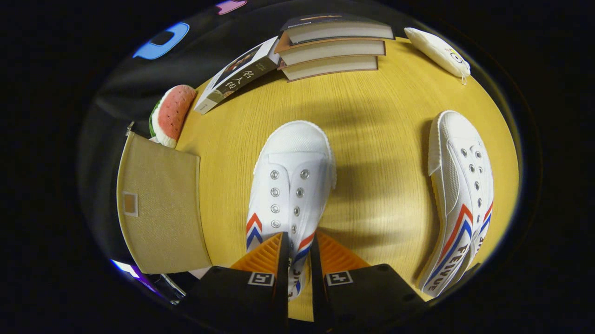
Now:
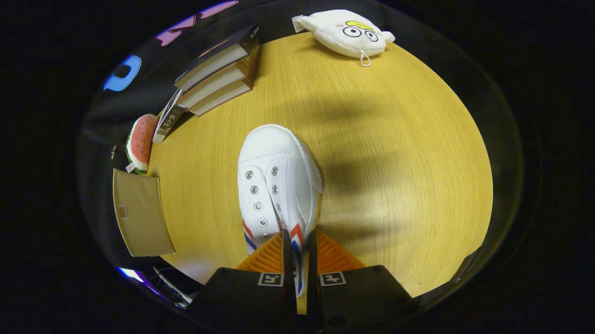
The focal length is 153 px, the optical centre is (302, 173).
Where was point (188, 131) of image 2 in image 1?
[272, 97]
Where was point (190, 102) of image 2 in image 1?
[295, 58]
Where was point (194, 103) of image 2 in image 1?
[298, 61]
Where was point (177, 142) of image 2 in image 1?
[244, 110]
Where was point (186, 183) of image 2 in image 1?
hidden
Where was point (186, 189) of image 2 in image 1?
hidden
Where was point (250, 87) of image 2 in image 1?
[377, 66]
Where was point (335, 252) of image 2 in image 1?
on the gripper
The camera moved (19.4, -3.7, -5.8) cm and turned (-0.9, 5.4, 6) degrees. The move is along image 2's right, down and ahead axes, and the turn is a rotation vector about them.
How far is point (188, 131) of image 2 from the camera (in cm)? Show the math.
In image 1: (272, 97)
Lens distortion: too large to triangulate
Depth ≈ 29.9 cm
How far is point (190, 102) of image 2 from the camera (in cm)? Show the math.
In image 1: (295, 58)
Lens distortion: too large to triangulate
Depth ≈ 22.7 cm
